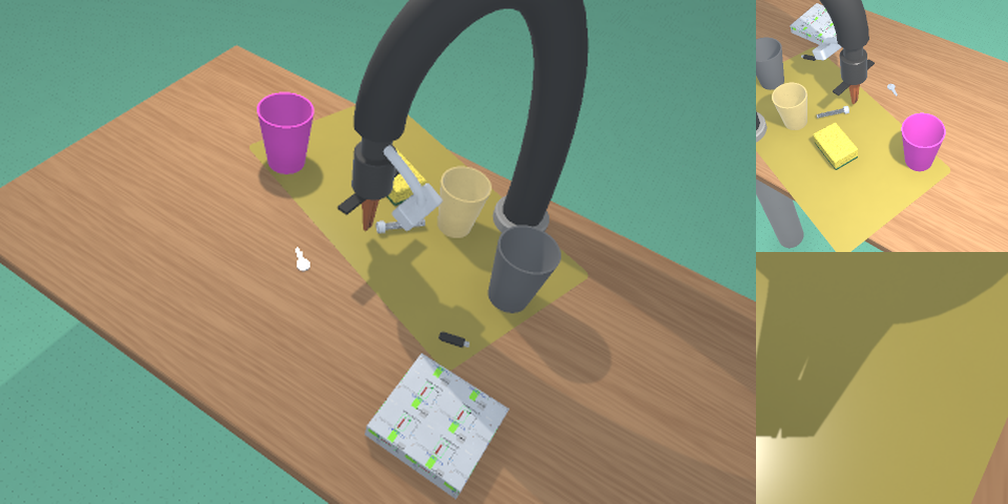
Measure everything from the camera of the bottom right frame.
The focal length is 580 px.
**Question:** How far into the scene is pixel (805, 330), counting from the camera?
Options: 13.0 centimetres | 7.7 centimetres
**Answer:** 13.0 centimetres

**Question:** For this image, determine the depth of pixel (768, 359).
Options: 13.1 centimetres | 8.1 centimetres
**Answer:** 13.1 centimetres

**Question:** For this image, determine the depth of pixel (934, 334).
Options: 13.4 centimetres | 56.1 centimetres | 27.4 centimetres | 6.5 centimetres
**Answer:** 13.4 centimetres

